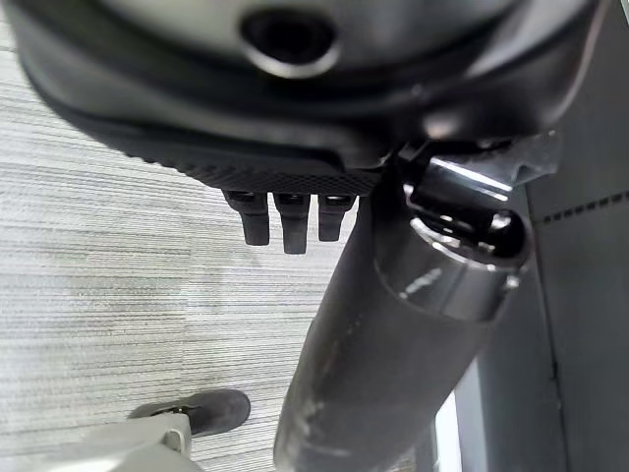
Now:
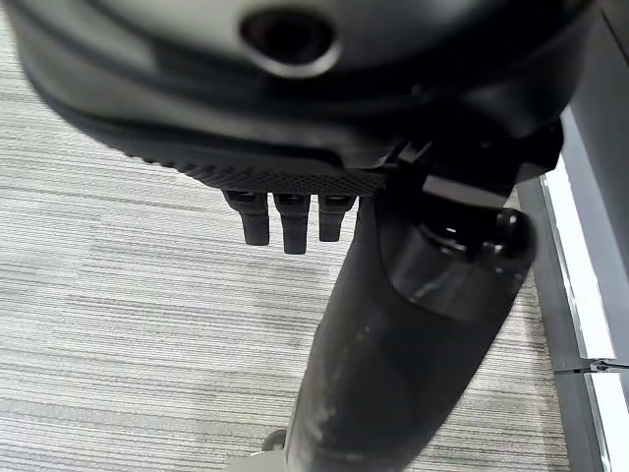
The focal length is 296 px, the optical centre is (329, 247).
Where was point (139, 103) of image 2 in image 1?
on the gripper
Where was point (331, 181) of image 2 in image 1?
on the gripper
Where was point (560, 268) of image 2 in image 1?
hidden
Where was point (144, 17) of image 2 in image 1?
on the gripper
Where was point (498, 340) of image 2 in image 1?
hidden
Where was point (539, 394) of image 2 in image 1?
hidden
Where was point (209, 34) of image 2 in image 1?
on the gripper
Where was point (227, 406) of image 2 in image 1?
[104, 270]
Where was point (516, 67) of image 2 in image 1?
on the gripper
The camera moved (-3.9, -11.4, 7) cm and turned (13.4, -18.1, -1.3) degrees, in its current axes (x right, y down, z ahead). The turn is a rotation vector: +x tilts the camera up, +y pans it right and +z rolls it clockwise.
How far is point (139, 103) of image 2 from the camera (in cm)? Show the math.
Same point in image 1: it moves with the camera, so can't triangulate
Depth ≈ 5.8 cm
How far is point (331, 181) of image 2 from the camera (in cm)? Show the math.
Same point in image 1: it moves with the camera, so can't triangulate
Depth ≈ 8.4 cm
